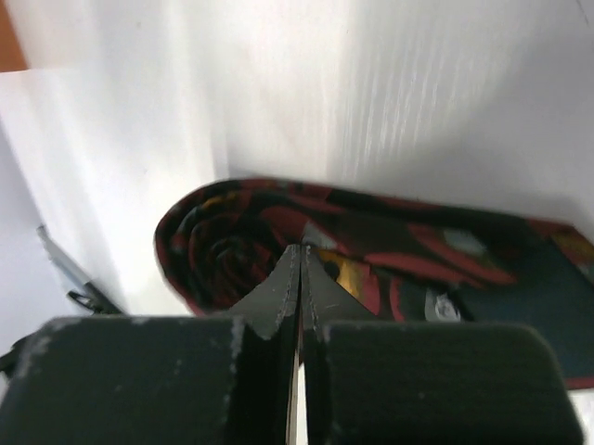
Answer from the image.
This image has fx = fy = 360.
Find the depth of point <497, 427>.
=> The depth is 1.0in.
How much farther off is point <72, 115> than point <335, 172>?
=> It's 6.5in deeper.
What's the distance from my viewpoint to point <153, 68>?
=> I'd estimate 9.1in.
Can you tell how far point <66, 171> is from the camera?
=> Around 16.7in.
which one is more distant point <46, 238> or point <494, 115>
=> Point <46, 238> is more distant.
